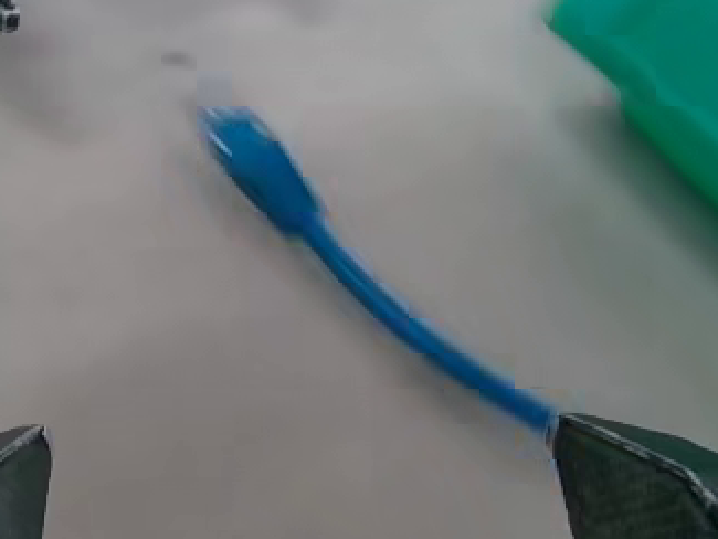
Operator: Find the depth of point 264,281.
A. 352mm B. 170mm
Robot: B
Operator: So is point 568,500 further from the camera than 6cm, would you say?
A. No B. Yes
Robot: B
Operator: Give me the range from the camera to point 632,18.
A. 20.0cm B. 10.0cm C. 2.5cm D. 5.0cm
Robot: A
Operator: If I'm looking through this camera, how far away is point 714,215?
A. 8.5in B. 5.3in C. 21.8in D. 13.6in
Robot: A
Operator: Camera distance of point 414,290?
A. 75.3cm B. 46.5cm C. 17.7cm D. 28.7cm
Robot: C
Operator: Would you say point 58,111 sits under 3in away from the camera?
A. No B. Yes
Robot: A
